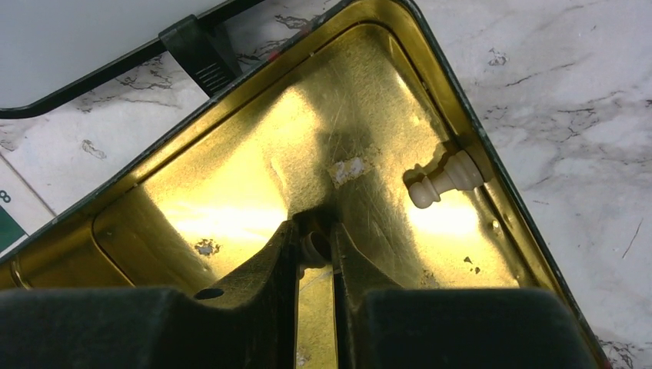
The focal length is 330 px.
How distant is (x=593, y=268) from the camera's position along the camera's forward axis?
6.04 inches

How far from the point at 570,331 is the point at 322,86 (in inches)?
4.73

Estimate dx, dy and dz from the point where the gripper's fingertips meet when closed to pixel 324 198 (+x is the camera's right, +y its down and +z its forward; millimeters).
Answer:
(4, -13, 0)

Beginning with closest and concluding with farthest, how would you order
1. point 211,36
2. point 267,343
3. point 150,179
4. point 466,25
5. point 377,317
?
point 377,317 → point 267,343 → point 211,36 → point 466,25 → point 150,179

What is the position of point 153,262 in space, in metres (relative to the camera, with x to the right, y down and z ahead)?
(-0.087, 0.038, 0.165)

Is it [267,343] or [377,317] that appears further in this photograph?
[267,343]

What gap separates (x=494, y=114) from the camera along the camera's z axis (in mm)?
137

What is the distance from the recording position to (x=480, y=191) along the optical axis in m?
0.143

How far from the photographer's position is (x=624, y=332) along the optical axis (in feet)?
0.533

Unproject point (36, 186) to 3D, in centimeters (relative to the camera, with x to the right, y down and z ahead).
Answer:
(-14.3, 0.0, 16.2)

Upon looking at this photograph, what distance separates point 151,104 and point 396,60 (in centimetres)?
10.6

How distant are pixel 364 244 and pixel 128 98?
12.4 cm

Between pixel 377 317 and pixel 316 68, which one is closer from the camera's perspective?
pixel 377 317

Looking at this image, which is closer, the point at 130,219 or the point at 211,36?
the point at 211,36

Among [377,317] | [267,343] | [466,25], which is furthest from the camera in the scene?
[466,25]

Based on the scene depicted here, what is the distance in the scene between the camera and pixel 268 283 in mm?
80

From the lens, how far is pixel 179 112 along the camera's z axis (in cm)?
14.6

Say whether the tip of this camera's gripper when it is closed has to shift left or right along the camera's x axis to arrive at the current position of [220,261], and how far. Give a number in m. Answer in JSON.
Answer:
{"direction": "left", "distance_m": 0.047}

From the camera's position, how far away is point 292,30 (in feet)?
0.437

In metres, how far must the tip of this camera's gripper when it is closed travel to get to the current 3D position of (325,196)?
0.015

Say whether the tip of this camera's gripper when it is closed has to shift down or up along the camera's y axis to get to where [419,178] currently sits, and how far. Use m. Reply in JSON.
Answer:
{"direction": "up", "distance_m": 0.022}

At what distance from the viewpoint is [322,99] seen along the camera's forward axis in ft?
0.449

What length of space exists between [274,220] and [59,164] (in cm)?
10.7

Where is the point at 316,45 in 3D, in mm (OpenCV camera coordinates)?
(-4, -54, 129)

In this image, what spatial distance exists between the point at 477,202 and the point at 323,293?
0.274 ft

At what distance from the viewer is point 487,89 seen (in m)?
0.134

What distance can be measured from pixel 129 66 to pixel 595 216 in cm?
20.1
